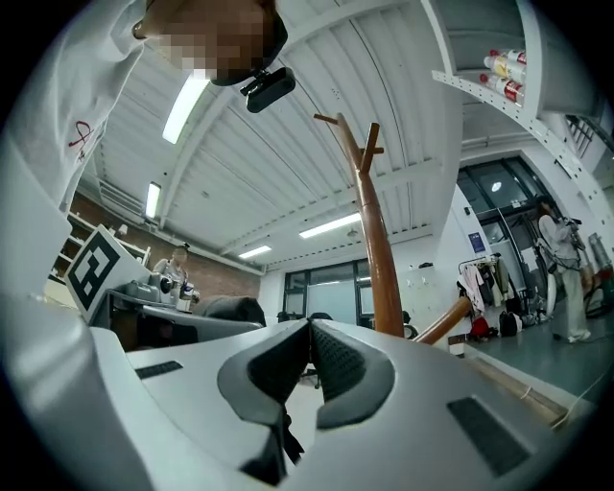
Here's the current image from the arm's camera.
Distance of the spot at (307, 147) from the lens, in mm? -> About 1617 millimetres.
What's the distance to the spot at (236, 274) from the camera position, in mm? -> 4722 millimetres from the camera.
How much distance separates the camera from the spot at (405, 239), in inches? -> Depth: 120.7 inches.
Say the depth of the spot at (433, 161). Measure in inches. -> Roughly 58.0 inches.
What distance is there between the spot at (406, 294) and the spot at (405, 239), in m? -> Roughly 1.392 metres.
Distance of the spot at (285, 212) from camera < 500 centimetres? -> Yep.
